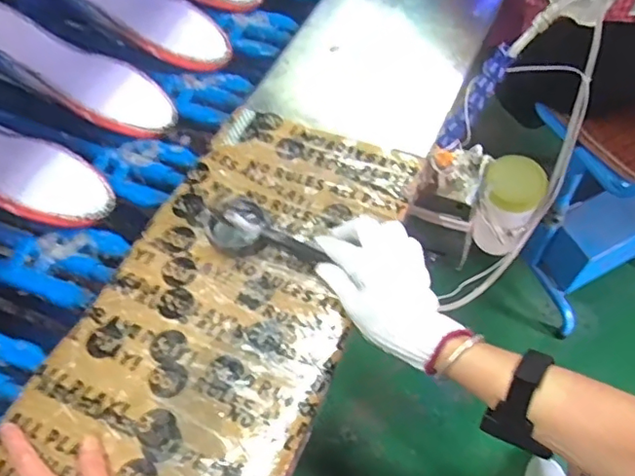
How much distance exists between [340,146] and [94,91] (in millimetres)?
293

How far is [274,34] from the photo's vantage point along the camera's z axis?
85.2 centimetres

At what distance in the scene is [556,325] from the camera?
4.293ft

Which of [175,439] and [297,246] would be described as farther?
[297,246]

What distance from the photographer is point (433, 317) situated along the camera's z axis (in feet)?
1.714

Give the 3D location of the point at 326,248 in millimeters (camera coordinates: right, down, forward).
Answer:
(11, 11, 572)

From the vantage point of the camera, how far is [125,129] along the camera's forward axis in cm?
73.2

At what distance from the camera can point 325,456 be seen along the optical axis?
3.806 feet

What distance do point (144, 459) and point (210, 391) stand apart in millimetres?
76

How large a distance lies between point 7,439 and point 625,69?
3.199ft

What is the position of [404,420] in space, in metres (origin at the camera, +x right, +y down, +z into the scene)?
(0.189, 0.394, 1.192)

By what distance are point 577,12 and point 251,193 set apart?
1.993 feet

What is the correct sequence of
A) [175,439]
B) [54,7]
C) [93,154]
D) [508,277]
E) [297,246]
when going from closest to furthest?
[175,439] < [297,246] < [93,154] < [54,7] < [508,277]

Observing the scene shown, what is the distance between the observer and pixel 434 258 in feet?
2.681

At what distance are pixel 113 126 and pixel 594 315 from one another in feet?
3.924

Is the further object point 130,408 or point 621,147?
point 621,147

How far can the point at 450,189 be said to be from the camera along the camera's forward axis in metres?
0.703

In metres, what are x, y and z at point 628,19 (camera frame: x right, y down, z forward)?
(0.480, -0.338, 0.836)

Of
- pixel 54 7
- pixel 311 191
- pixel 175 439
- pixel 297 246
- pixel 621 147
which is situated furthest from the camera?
pixel 621 147

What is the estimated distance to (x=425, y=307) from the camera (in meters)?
0.529

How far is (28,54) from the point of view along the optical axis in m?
0.722

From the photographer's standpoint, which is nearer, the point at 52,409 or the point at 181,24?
the point at 52,409

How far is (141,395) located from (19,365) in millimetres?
144
